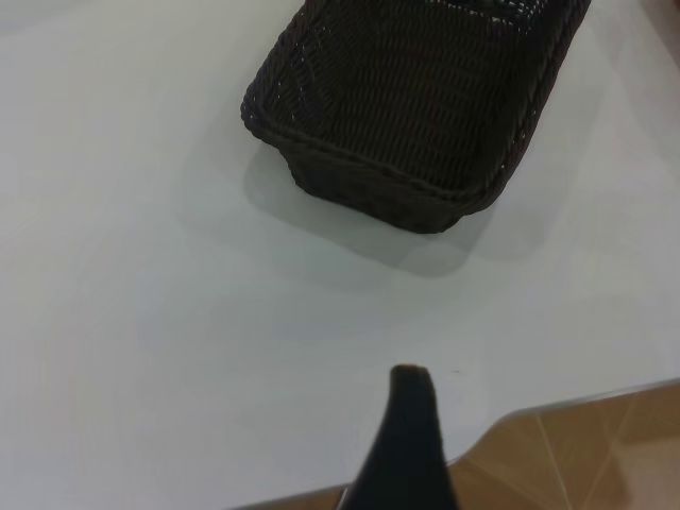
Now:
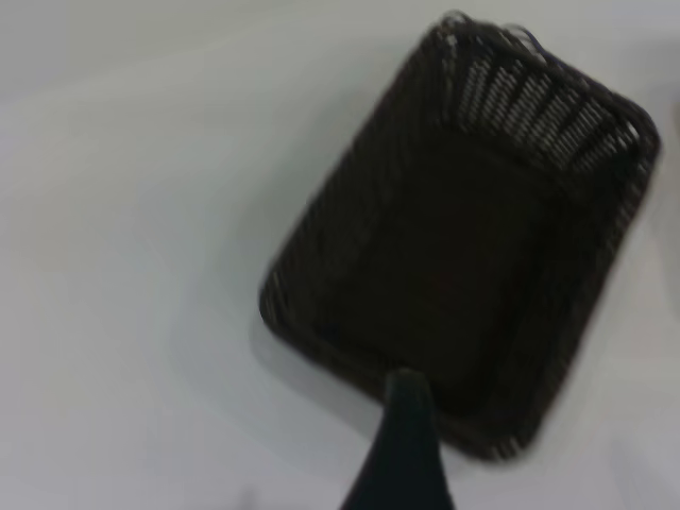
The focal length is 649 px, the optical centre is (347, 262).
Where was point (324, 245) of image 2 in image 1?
[299, 78]
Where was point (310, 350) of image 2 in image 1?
[290, 139]
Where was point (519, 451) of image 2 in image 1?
[487, 196]
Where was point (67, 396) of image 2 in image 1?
[82, 246]
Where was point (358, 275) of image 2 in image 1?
[338, 123]
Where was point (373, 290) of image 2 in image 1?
[353, 134]
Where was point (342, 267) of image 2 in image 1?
[322, 114]
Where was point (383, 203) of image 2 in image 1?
[355, 61]
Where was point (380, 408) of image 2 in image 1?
[370, 230]
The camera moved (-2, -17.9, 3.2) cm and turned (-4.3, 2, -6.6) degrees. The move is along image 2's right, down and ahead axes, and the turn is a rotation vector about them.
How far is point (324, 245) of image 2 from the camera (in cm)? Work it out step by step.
In image 1: (299, 78)
Lens distortion: small
Corrected for the turn = (299, 78) rotated by (4.3, -2, 6.6) degrees = (300, 18)
Parallax in y = 18 − 245 = -227 px
Pixels from centre = 18 − 262 = -244 px
Depth = (focal length × move down − pixels from centre × move ahead) ÷ parallax = (649 × (-17.9) − (-244) × 3.2) ÷ (-227) = (-11617.1 − (-780.8)) ÷ (-227) = -10836.3 ÷ (-227) = 47.7 cm
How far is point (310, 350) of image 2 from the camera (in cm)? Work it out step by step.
In image 1: (290, 139)
Lens distortion: small
Corrected for the turn = (290, 139) rotated by (4.3, -2, 6.6) degrees = (284, 80)
Parallax in y = 80 − 350 = -270 px
Pixels from centre = 80 − 262 = -182 px
Depth = (focal length × move down − pixels from centre × move ahead) ÷ parallax = (649 × (-17.9) − (-182) × 3.2) ÷ (-270) = (-11617.1 − (-582.4)) ÷ (-270) = -11034.7 ÷ (-270) = 40.9 cm
